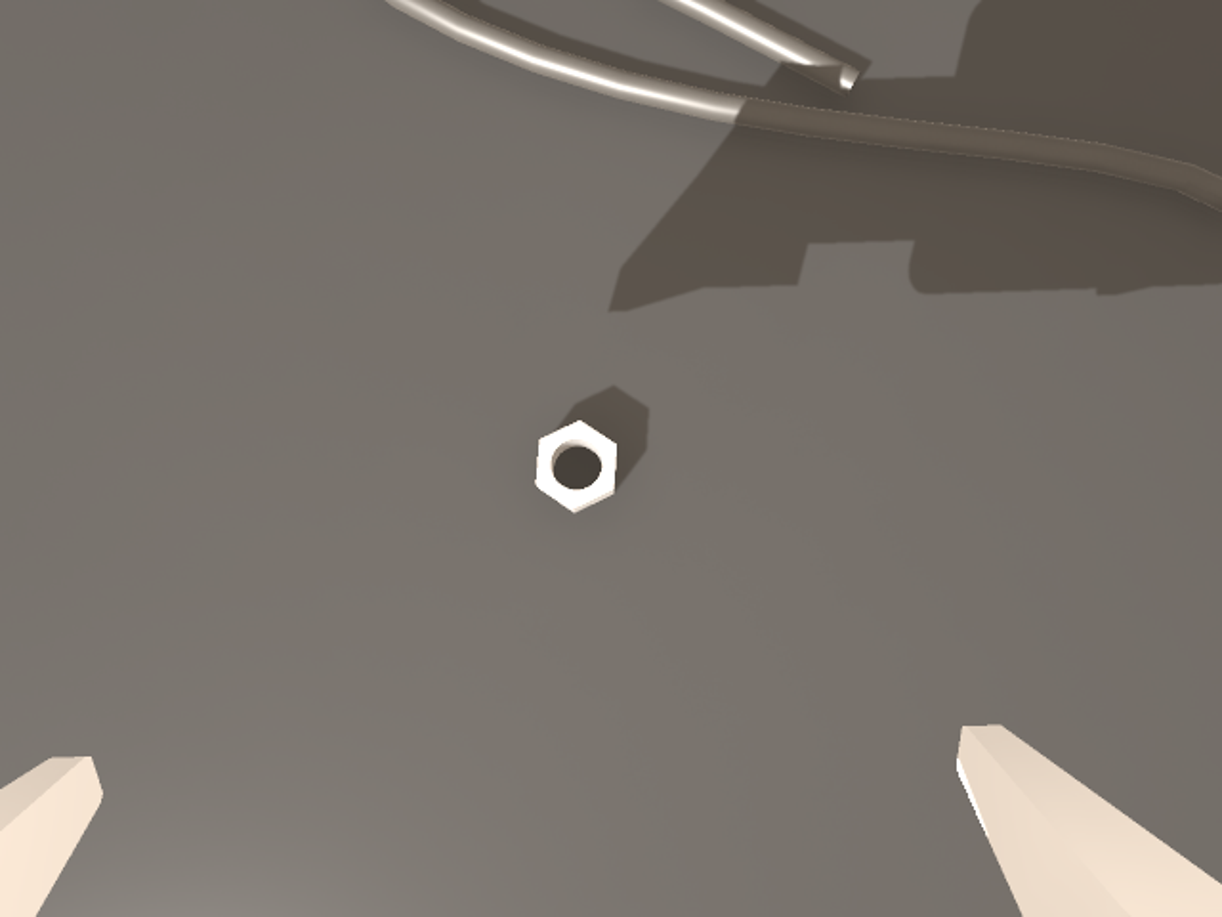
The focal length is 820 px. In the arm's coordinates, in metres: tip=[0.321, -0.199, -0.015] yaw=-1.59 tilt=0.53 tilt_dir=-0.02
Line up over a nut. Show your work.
Nut: at (575, 440)
Spot straight below the gripper: (564, 684)
Offset right in the image: about 0.003 m
Offset up in the image: about 0.050 m
Image right, in the arm's axes = (cos(yaw), sin(yaw)) = (cos(-1.59), sin(-1.59)) = (-0.019, -1.000)
Image up, in the arm's axes = (-sin(yaw), cos(yaw)) = (1.000, -0.019)
Move = offset right * image right + offset up * image up = 0.003 * (-0.019, -1.000) + 0.050 * (1.000, -0.019) = (0.050, -0.004) m
New position = tip + move = (0.321, -0.199) + (0.050, -0.004) = (0.371, -0.203) m
Length of the move = sqrt(0.050^2 + (-0.004)^2) = 0.050 m
Lined up to begin with (within 0.02 m)? 0.050 >= 0.02, so no
